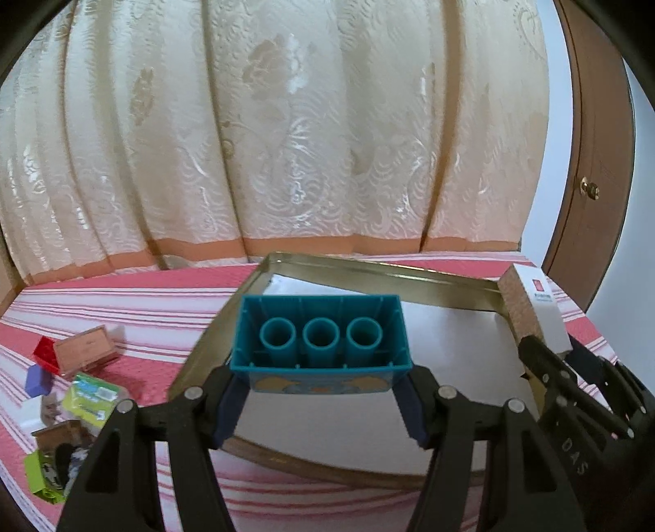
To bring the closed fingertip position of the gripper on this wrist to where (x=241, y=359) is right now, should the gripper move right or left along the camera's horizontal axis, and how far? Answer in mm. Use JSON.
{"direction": "left", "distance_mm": 30}

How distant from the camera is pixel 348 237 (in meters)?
0.358

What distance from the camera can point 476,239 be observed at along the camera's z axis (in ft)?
1.272

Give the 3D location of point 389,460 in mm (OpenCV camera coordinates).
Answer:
(48, 124, 134)

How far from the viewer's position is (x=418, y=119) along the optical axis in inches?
9.82

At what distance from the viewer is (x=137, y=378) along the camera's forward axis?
181 mm

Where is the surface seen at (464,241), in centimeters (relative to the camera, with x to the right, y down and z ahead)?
(25.5, -6.7, 38.5)

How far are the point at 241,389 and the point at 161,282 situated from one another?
301 millimetres

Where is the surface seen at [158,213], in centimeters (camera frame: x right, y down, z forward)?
(-24.0, -9.8, 30.7)

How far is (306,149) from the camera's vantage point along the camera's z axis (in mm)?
270

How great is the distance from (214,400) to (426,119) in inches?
13.53

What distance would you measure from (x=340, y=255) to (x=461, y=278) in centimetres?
18.3

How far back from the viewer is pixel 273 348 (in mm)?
88

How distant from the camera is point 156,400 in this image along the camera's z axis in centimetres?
16.6

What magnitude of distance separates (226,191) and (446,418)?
1.046ft

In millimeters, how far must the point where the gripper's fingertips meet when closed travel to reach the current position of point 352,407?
81

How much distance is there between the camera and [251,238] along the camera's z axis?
1.128ft

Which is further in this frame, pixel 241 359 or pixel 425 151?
pixel 425 151

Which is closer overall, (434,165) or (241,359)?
(241,359)

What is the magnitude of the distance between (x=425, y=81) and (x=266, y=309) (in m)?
0.321

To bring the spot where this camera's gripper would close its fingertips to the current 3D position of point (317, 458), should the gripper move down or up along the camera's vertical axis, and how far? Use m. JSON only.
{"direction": "down", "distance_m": 0.086}

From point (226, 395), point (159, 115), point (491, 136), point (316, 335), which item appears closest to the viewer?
point (226, 395)

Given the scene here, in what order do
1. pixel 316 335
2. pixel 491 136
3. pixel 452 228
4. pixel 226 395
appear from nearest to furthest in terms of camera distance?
1. pixel 226 395
2. pixel 316 335
3. pixel 491 136
4. pixel 452 228

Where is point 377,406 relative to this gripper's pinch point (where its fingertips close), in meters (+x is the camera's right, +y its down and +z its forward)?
(0.045, 0.064, 0.042)

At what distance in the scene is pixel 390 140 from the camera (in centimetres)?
28.0

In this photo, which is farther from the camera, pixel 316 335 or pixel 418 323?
pixel 418 323

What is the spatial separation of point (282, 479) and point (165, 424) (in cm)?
11.2
